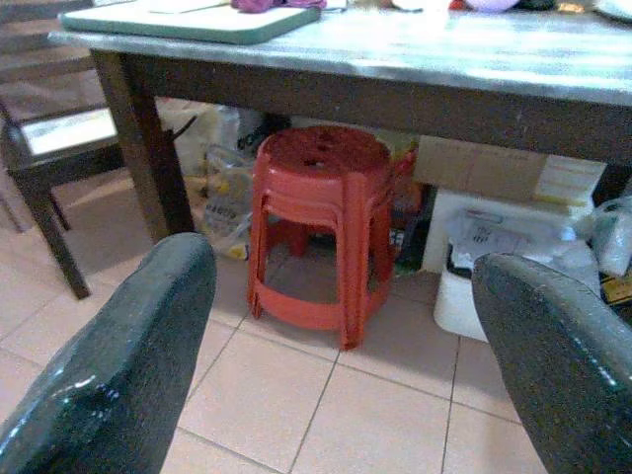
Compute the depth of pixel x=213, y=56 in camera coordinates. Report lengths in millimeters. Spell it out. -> five hundred seventy-one millimetres
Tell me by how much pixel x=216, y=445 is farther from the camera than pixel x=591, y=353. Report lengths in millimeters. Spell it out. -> seven hundred seventy-eight millimetres
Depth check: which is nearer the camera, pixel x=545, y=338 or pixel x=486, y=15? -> pixel x=545, y=338
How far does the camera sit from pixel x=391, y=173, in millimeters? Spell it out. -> eight hundred seventy-seven millimetres
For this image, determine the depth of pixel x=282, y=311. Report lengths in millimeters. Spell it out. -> nine hundred sixty-eight millimetres
